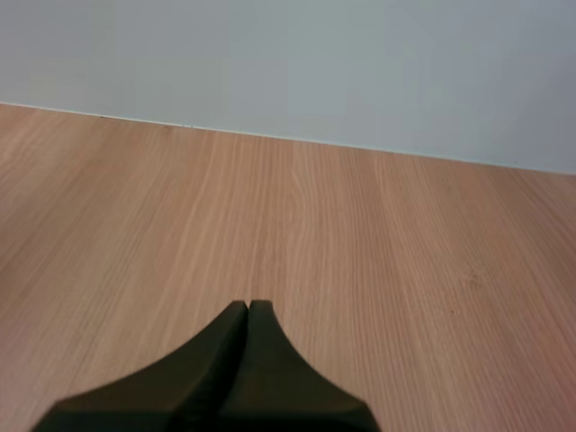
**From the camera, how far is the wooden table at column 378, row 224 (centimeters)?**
29.3 cm

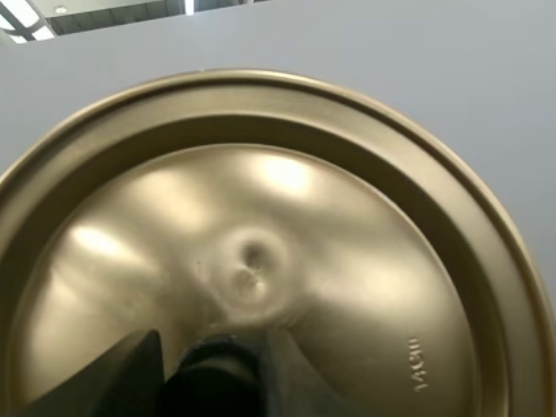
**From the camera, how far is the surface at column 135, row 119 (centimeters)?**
16.0 cm

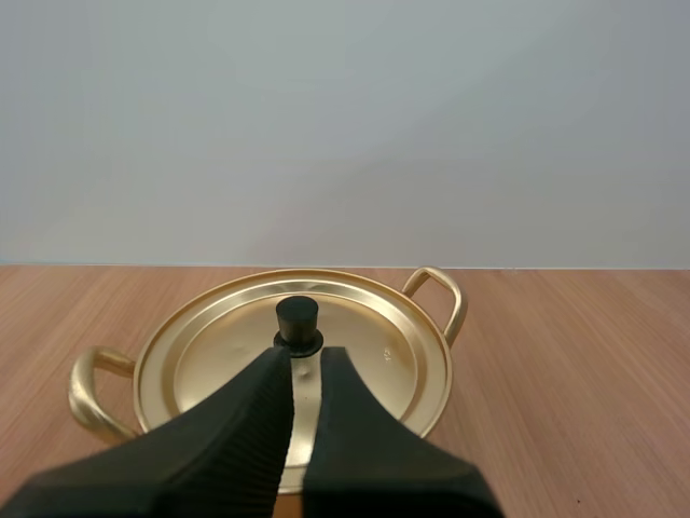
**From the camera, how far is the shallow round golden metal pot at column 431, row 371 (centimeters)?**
22.0 cm

